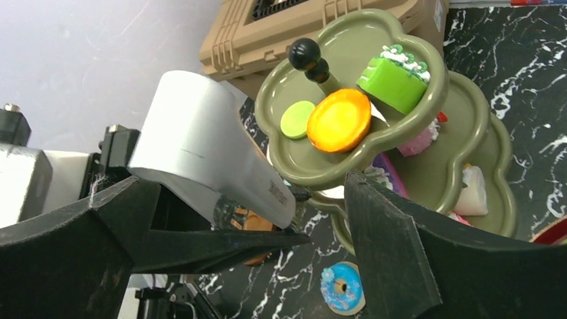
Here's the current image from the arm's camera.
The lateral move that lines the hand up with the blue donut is 5 inches right.
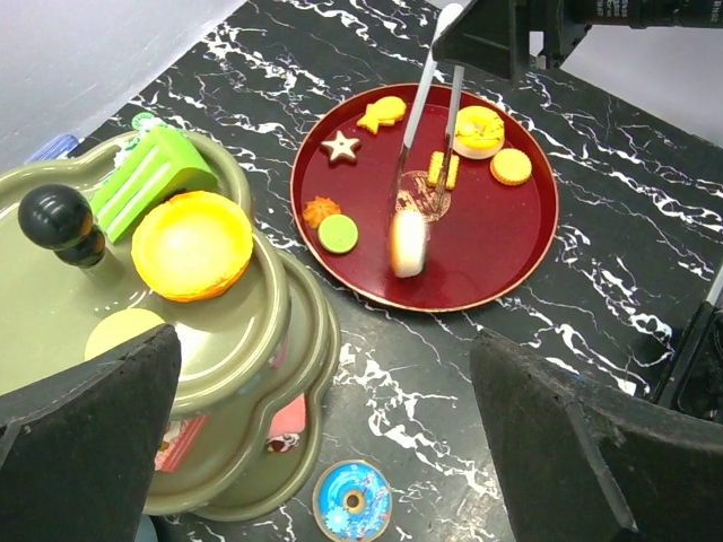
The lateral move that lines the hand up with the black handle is 5 inches left.
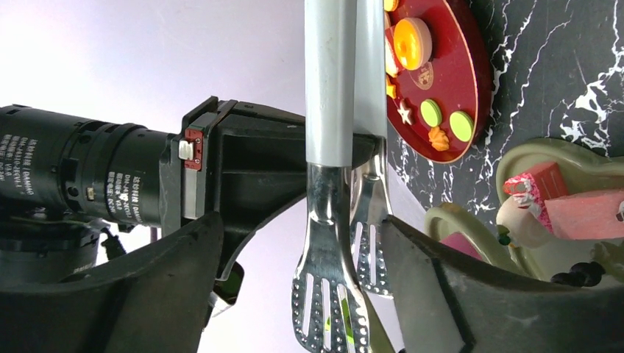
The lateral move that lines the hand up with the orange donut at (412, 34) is 6 inches right.
